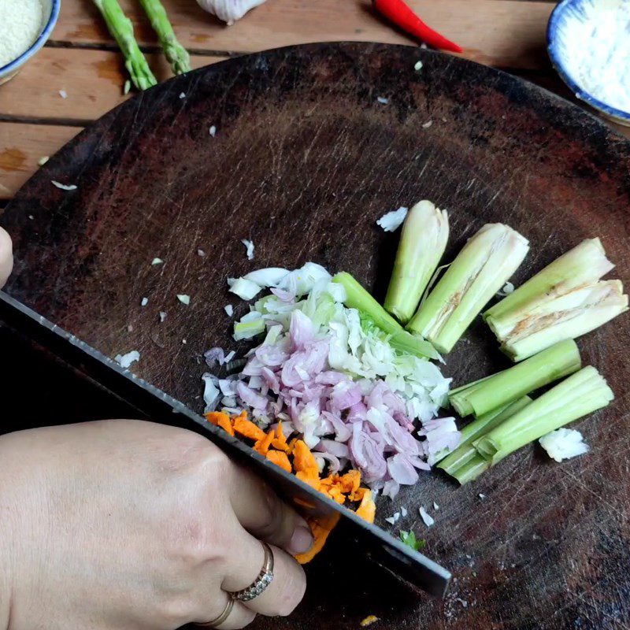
the silver ring with stones @ (259, 579) distance to camera ... 35cm.
deeper object, the point at (613, 534) vs the point at (13, 28) ... The point at (13, 28).
camera-to-point at (287, 119) distance ... 45cm.
viewer distance to the cut lemongrass piece @ (546, 414) ... 40cm.
the point at (435, 194) camera depth ... 44cm.
